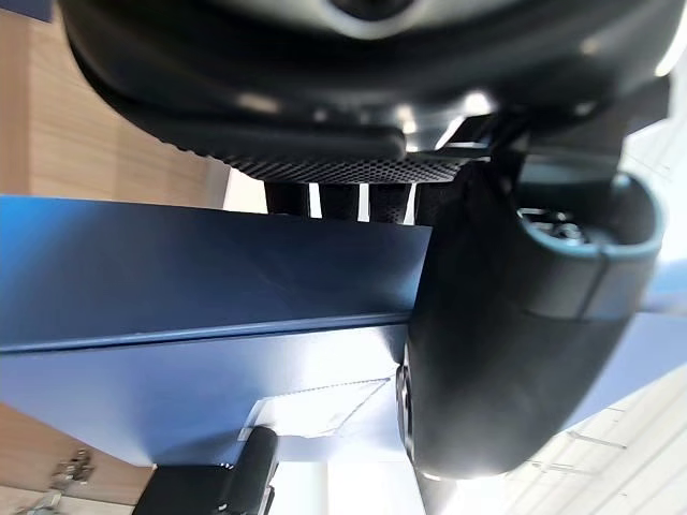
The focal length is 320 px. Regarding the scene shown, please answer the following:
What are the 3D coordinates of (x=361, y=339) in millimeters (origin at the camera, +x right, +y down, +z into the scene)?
(1, 17, 80)

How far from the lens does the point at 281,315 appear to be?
74 millimetres

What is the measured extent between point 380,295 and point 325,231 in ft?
0.10

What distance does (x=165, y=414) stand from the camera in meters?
0.11

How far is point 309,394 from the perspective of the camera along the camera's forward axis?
0.356ft

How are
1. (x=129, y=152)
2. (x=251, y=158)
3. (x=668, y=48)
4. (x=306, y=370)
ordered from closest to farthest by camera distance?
1. (x=668, y=48)
2. (x=251, y=158)
3. (x=306, y=370)
4. (x=129, y=152)

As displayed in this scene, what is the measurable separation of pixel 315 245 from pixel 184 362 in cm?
4.6

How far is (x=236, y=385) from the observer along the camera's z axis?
98 millimetres

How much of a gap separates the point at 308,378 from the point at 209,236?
4.9 centimetres

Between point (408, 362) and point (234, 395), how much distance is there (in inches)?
2.58

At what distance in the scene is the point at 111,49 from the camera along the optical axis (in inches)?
1.82

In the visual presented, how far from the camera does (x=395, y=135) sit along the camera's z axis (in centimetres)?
5.5

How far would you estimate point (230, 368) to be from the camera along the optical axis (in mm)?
88

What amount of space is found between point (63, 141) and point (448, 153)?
0.73m

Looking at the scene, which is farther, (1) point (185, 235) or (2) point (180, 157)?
(2) point (180, 157)

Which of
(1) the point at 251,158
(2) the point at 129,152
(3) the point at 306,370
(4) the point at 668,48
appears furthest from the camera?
(2) the point at 129,152

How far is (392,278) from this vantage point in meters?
0.08

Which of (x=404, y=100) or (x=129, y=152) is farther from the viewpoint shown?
(x=129, y=152)

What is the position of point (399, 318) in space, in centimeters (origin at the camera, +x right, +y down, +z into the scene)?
(1.0, 1.1, 7.6)

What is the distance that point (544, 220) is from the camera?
0.04m

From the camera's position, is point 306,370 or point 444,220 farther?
point 306,370

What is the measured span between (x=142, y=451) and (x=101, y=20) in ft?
0.55

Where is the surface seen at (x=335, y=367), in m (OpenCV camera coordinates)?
(-0.006, 0.027, 0.092)
